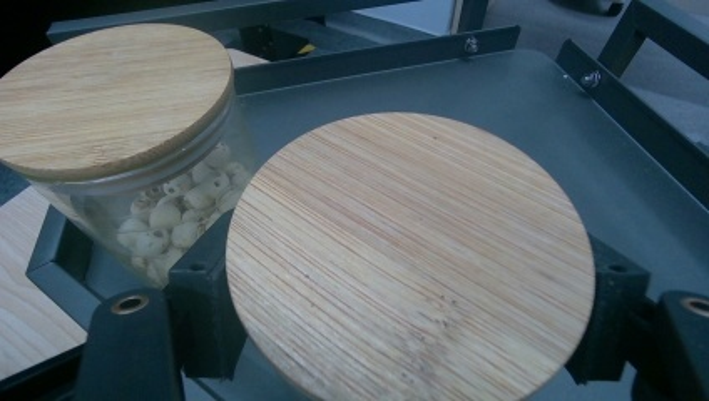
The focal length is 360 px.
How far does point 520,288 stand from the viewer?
0.06 m

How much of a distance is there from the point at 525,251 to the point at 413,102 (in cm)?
16.3

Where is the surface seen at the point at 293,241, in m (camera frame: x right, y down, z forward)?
(-0.012, 0.008, 0.070)

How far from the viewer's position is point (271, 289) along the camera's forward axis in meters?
0.07

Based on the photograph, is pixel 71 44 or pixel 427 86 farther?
pixel 427 86

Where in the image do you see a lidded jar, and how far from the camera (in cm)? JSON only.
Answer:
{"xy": [410, 251], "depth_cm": 6.7}

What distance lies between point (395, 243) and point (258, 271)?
0.03 meters

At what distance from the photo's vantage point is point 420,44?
0.763ft

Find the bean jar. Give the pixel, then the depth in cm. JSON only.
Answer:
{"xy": [126, 142], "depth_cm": 8.9}

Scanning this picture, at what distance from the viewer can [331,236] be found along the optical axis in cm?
7.0

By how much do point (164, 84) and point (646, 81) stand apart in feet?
5.97

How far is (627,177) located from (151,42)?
207mm

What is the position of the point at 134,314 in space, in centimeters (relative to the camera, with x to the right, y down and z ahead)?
(-3.8, 2.0, 6.3)

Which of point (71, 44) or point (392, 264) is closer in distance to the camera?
point (392, 264)

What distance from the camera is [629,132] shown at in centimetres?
18.8

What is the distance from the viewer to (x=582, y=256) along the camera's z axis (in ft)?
0.22

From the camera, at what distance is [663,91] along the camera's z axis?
1370 millimetres

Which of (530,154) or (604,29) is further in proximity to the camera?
(604,29)

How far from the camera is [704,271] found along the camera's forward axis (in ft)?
0.47
